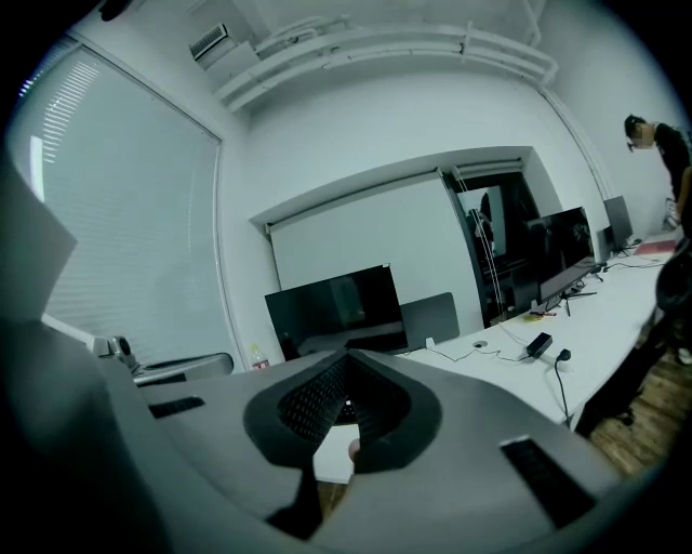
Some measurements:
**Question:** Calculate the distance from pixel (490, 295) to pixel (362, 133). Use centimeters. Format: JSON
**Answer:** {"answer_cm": 140.2}

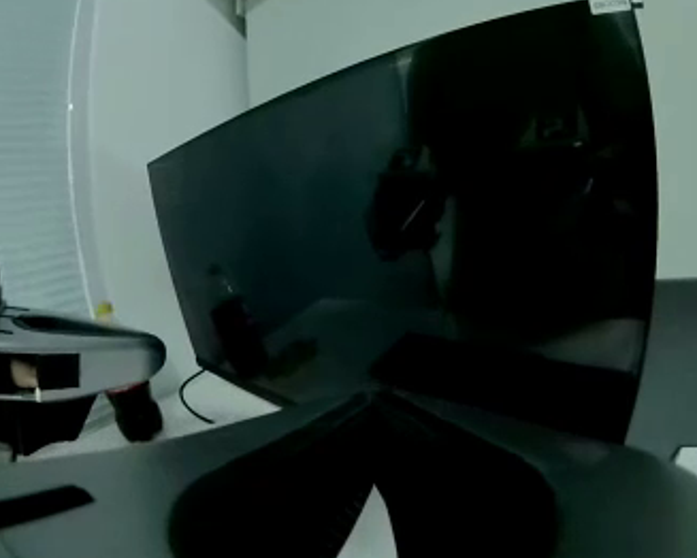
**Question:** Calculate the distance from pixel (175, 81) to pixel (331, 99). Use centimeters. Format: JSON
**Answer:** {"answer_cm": 71.7}

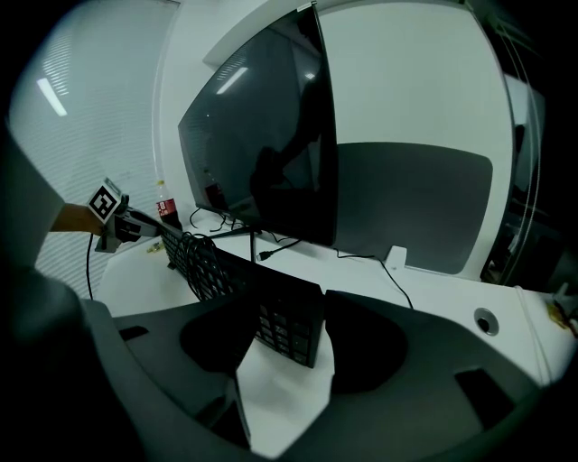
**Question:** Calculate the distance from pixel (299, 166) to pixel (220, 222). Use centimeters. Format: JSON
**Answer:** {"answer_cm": 59.7}

